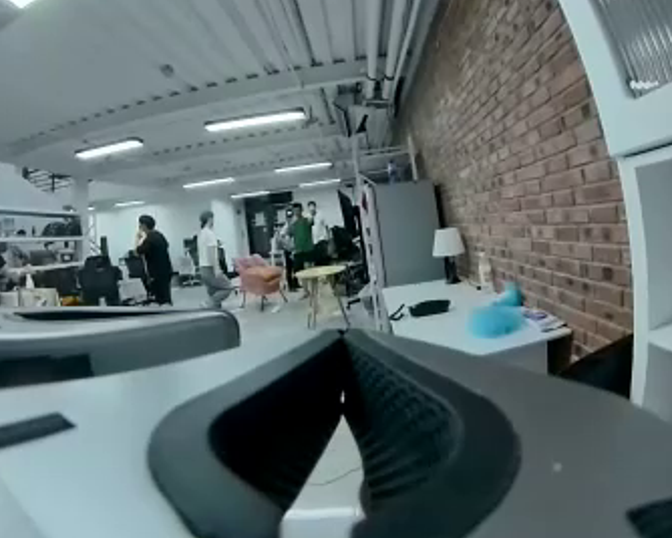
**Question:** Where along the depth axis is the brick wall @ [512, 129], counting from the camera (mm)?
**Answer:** 1046mm.

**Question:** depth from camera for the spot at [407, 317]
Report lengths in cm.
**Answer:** 148.4cm.

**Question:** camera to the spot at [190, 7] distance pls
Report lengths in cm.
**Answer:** 152.4cm.

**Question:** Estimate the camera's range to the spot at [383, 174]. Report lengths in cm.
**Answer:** 294.9cm.

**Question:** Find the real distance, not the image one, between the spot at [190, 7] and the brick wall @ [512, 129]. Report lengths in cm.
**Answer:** 225.6cm.

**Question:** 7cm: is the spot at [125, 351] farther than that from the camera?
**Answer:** Yes.

